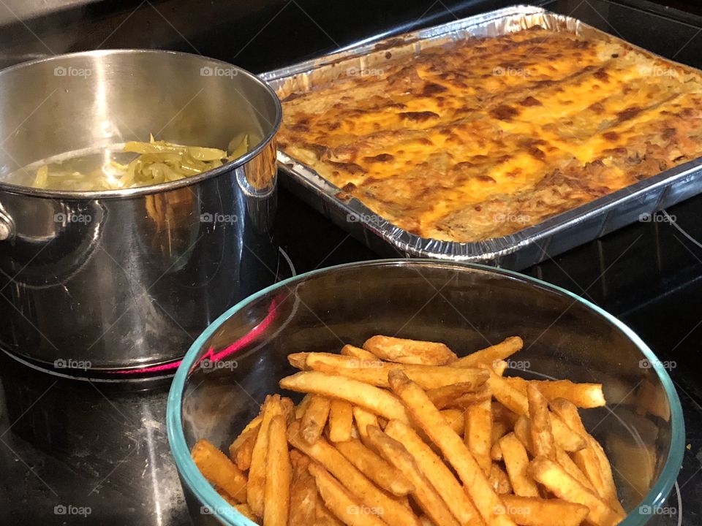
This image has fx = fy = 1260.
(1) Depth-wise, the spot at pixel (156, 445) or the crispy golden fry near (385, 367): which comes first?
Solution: the crispy golden fry near (385, 367)
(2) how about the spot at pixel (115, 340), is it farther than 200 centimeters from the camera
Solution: no
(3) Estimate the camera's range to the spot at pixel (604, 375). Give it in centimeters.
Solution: 59.1 centimeters
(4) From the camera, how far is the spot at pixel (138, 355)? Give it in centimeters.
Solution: 69.2 centimeters
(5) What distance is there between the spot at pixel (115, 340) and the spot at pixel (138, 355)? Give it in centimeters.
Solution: 1.6 centimeters
